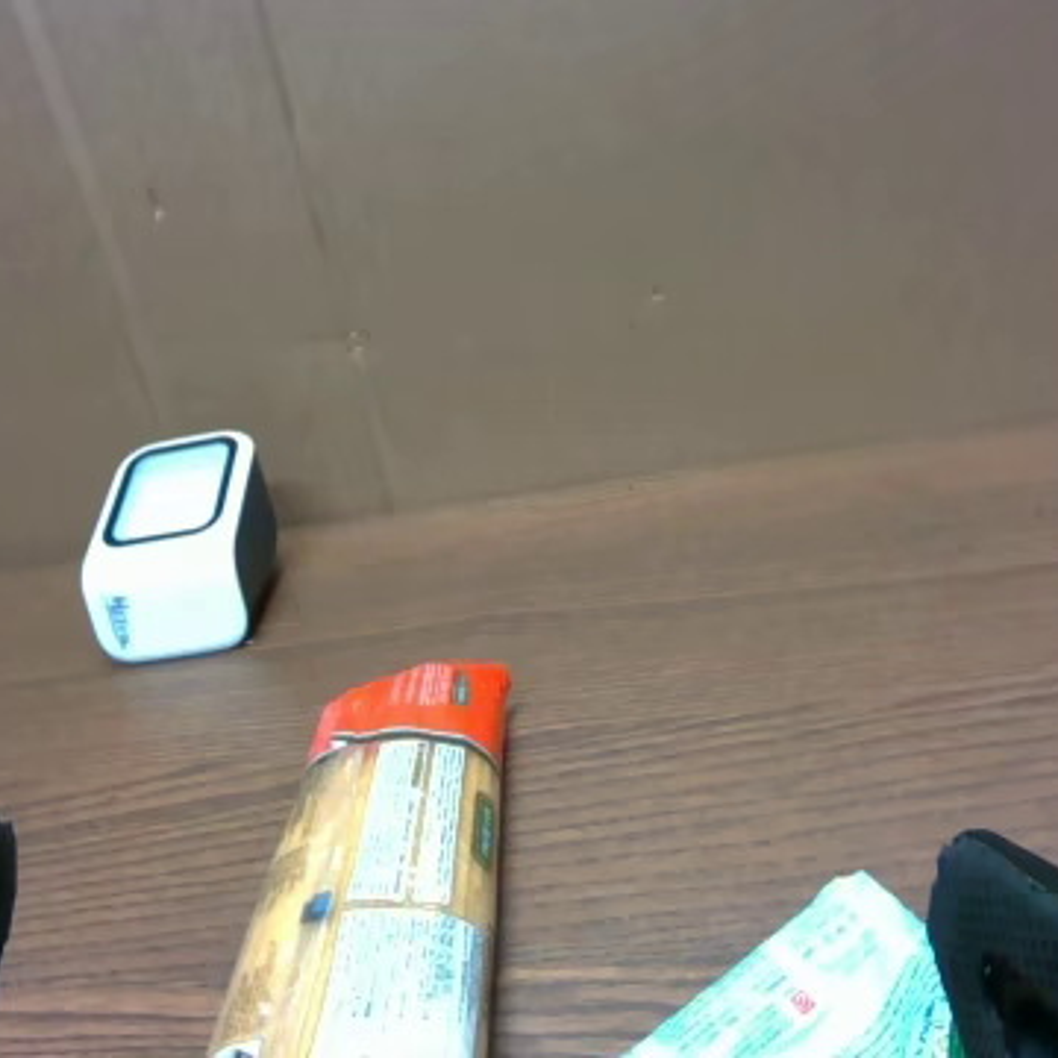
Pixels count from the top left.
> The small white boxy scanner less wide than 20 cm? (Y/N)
Y
